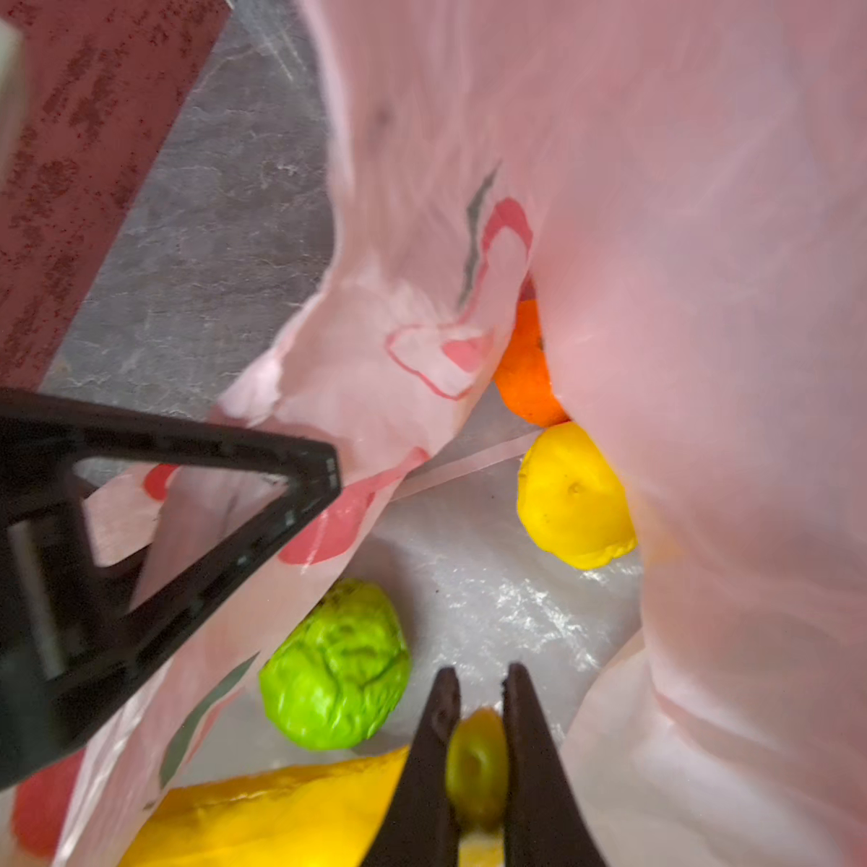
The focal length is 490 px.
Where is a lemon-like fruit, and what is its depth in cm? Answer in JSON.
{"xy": [571, 495], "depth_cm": 21.2}
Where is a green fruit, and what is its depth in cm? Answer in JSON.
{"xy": [334, 678], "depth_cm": 22.8}
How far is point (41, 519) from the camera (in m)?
0.089
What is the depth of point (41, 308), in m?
0.447
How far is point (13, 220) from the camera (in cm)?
41.3
